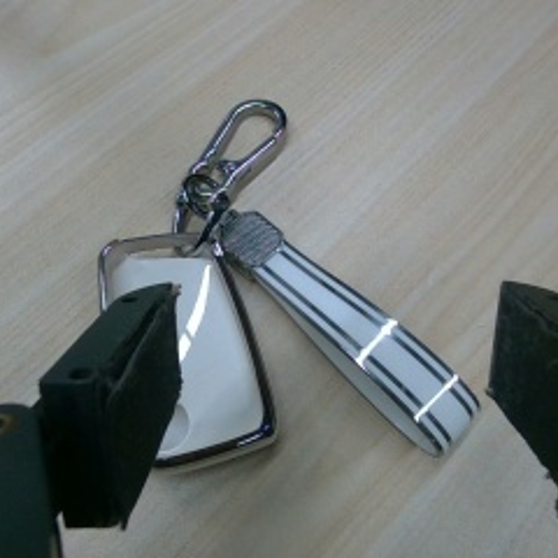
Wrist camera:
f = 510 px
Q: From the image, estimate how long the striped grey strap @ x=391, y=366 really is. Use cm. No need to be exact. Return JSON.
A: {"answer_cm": 9}
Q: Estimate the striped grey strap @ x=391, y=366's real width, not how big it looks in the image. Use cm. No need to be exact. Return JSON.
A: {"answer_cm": 2}
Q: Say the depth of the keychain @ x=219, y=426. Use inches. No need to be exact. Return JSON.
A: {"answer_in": 5}
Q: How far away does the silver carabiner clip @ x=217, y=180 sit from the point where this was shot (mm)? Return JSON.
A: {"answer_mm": 171}
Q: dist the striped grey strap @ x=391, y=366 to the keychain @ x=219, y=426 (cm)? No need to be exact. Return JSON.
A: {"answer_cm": 5}
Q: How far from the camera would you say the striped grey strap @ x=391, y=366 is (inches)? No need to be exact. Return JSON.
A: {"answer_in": 5}
